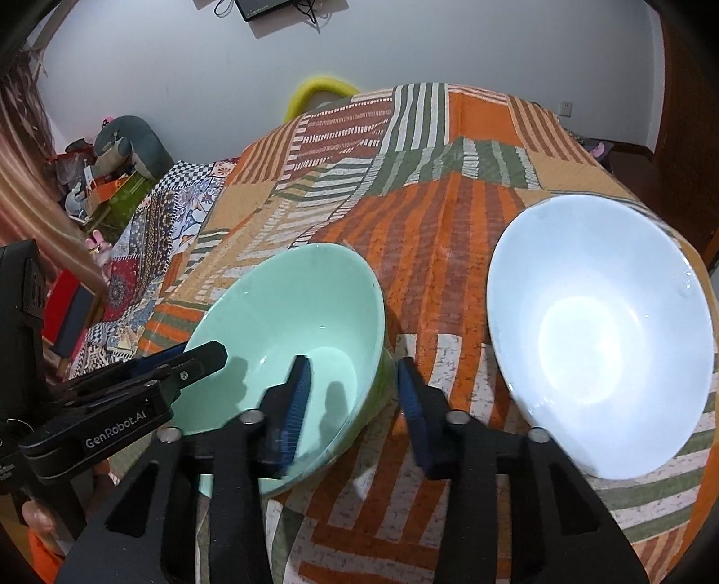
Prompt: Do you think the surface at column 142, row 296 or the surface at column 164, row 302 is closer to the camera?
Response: The surface at column 164, row 302

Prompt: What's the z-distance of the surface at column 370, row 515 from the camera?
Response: 3.9 inches

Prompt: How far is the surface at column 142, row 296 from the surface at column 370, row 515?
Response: 30.3 inches

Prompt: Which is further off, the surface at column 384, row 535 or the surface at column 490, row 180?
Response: The surface at column 490, row 180

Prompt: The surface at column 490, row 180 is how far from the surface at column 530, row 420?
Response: 9.0 inches

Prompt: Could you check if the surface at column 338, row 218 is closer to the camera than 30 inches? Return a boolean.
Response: True

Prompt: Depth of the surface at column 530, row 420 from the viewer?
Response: 3.0 inches

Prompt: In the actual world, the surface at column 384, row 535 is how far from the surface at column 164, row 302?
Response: 12.6 inches

